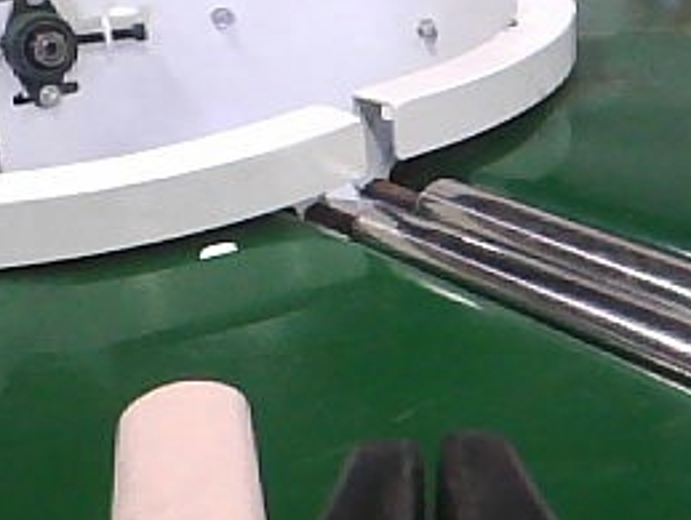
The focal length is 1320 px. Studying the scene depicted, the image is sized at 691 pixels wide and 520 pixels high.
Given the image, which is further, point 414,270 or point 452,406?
point 414,270

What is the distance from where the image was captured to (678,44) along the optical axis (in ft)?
2.95

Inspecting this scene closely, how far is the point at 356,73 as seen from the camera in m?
1.09

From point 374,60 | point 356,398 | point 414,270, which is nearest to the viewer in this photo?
point 356,398

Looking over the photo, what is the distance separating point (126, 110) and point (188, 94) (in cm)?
5.4

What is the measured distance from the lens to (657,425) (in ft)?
1.51

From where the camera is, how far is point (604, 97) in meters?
0.80

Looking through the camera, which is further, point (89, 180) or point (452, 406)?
point (89, 180)

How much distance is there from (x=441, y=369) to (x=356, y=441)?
5.7cm

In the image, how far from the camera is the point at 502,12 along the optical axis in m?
0.91

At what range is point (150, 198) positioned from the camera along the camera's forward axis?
61.8 centimetres

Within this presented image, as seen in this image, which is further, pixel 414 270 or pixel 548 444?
pixel 414 270

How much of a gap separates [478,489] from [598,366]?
404 millimetres

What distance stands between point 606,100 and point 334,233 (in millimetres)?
251

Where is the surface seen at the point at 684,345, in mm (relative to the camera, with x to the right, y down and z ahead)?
(132, 33, 509)

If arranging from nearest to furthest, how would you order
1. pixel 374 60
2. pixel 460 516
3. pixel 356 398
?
pixel 460 516, pixel 356 398, pixel 374 60

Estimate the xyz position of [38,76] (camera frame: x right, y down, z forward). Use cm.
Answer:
(-25.3, -15.3, 110.6)

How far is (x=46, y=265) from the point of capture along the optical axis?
2.039 ft

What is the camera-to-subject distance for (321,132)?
655 millimetres

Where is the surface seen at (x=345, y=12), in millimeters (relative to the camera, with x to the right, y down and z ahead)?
(0, -207, 1090)

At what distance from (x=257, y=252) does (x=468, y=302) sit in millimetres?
115

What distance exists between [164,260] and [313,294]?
85 mm

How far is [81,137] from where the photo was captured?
1.15 m
